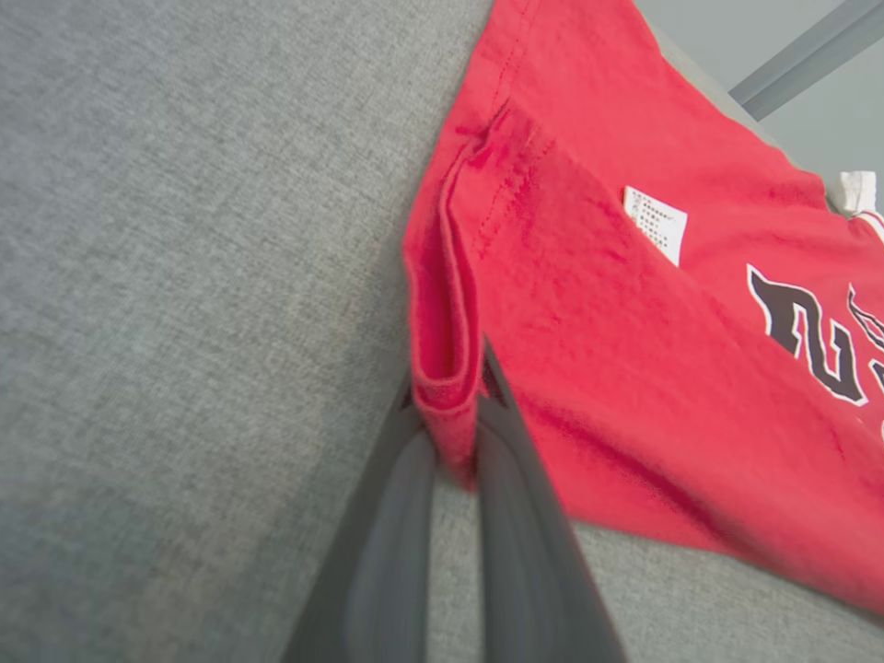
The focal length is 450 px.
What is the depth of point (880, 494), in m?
0.17
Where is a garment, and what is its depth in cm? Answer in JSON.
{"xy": [765, 408], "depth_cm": 15.1}
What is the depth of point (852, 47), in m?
0.51
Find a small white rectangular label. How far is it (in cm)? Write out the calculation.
Pixel: (658, 219)
Endpoints: (628, 187), (682, 241)
Size in pixels = √((682 − 628)² + (241 − 187)²) = 76 px
Physical size ≈ 3.0 cm
Depth = focal length × physical size ÷ size in pixels = 450 × 3.0 ÷ 76 = 17.8 cm
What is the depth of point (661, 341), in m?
0.14
